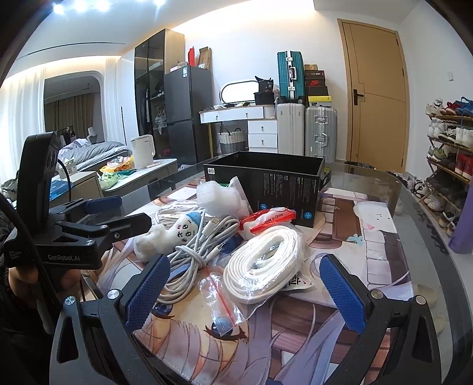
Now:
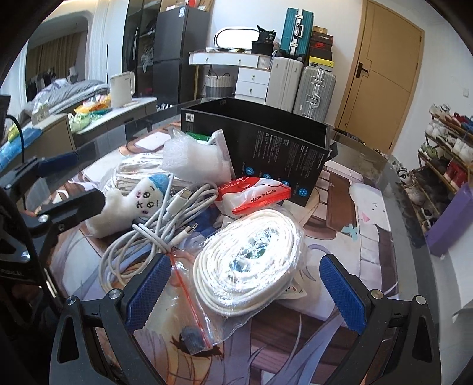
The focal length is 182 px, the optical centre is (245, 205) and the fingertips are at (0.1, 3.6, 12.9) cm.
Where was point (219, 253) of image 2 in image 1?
[242, 259]
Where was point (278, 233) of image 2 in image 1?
[284, 238]
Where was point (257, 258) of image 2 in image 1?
[269, 257]
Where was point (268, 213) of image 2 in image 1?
[276, 228]
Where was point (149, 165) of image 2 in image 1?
[184, 209]
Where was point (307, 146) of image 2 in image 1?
[302, 177]
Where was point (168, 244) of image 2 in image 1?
[204, 260]
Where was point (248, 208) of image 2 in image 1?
[261, 227]
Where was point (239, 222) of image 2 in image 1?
[255, 237]
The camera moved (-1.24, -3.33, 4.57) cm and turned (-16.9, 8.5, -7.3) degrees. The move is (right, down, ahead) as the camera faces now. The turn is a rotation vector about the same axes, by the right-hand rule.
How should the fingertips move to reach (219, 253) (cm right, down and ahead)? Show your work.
Match in image 1: (242, 259)
Lens distortion: small
Corrected for the turn = (242, 259) rotated by (16.9, -8.5, 7.3) degrees = (212, 202)
Shift in y = 202 − 253 = -51 px
Pixels from centre = 202 − 205 = -3 px
Depth = (focal length × move down − pixels from centre × move ahead) ÷ shift = (182 × (-3.33) − (-3) × 4.57) ÷ (-51) = (-606.06 − (-13.71)) ÷ (-51) = -592.35 ÷ (-51) = 11.6 cm
Right of the camera = (x − centre x) × depth ÷ focal length = (219 − 245) × 11.6 ÷ 182 = -1.7 cm
Down from the camera = (y − centre y) × depth ÷ focal length = (253 − 205) × 11.6 ÷ 182 = 3.1 cm
From the fingertips = (right, down, depth) − fingertips = (-1.7, 3.1, 11.6) − (0.1, 3.6, 12.9) = (-1.8, -0.5, -1.3) cm
Between the fingers? yes
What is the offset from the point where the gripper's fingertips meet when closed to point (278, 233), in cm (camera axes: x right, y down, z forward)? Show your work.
Match in image 1: (284, 238)
Lens distortion: small
Corrected for the turn = (284, 238) rotated by (16.9, -8.5, 7.3) degrees = (255, 187)
Shift in y = 187 − 233 = -46 px
Pixels from centre = 187 − 205 = -18 px
Depth = (focal length × move down − pixels from centre × move ahead) ÷ shift = (182 × (-3.33) − (-18) × 4.57) ÷ (-46) = (-606.06 − (-82.26)) ÷ (-46) = -523.8 ÷ (-46) = 11.4 cm
Right of the camera = (x − centre x) × depth ÷ focal length = (278 − 245) × 11.4 ÷ 182 = 2.1 cm
Down from the camera = (y − centre y) × depth ÷ focal length = (233 − 205) × 11.4 ÷ 182 = 1.8 cm
From the fingertips = (right, down, depth) − fingertips = (2.1, 1.8, 11.4) − (0.1, 3.6, 12.9) = (2.0, -1.8, -1.5) cm
Between the fingers? no
